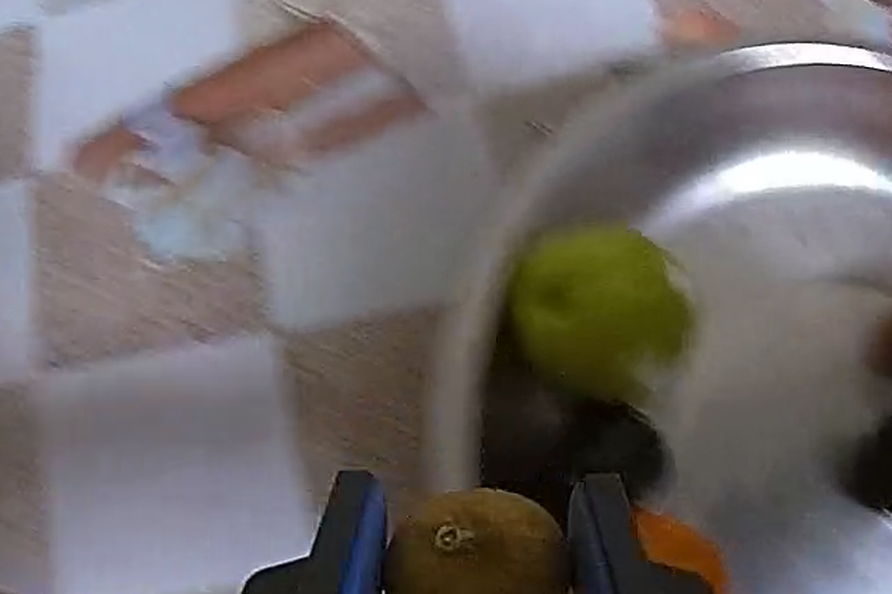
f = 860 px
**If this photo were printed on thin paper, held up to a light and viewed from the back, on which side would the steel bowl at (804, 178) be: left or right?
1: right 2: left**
2

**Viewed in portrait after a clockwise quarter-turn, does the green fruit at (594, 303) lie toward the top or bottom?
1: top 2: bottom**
2

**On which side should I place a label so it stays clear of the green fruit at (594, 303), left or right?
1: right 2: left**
2

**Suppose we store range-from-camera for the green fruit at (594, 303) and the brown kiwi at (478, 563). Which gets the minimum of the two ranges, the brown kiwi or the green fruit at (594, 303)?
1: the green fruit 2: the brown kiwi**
2

